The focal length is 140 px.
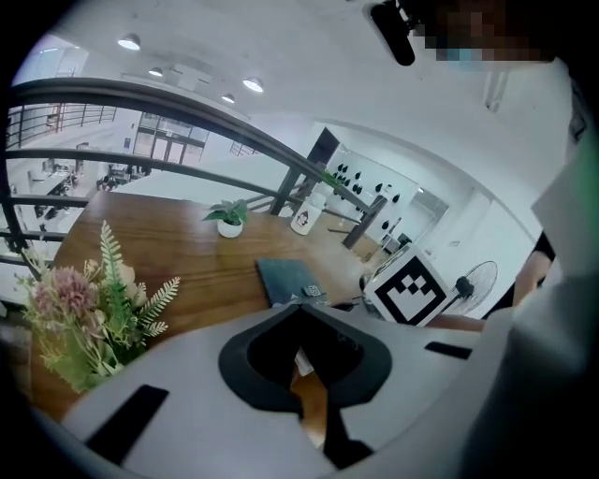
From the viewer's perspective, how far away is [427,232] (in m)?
2.974

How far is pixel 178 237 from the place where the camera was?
0.250 metres

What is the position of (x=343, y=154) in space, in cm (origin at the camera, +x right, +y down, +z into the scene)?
(141.1, -259.7, 398.1)

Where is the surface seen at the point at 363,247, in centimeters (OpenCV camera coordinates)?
(161.6, 25.4, 330.7)

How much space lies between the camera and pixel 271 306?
0.798 ft

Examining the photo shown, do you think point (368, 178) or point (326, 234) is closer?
point (326, 234)

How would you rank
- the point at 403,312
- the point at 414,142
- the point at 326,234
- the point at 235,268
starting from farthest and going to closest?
the point at 414,142
the point at 326,234
the point at 235,268
the point at 403,312

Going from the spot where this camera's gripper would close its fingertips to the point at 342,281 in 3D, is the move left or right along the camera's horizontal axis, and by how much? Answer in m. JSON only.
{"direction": "right", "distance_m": 0.139}

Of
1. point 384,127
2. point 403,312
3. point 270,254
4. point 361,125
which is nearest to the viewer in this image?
point 403,312

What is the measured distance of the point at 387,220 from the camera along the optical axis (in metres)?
3.309

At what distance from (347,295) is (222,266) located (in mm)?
351

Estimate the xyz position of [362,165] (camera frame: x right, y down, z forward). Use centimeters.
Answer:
(187.9, -210.5, 366.1)

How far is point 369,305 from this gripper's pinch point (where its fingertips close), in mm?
75

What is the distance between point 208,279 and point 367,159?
182.03 inches

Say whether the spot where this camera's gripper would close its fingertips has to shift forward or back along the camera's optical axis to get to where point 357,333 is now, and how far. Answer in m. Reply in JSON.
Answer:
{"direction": "back", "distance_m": 0.048}

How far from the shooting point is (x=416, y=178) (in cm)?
279.4

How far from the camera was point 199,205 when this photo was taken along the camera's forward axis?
0.378 meters

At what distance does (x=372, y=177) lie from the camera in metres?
3.516

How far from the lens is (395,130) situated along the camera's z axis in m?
1.561

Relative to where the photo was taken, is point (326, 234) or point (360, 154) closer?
point (326, 234)

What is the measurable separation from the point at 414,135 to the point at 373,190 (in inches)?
85.13

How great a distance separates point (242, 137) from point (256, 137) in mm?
54

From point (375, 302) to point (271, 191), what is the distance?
688mm

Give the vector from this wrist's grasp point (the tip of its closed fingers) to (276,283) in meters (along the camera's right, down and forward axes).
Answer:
(-0.053, 0.043, 0.177)

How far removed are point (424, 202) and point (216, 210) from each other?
4507mm

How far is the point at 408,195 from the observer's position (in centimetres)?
298.5
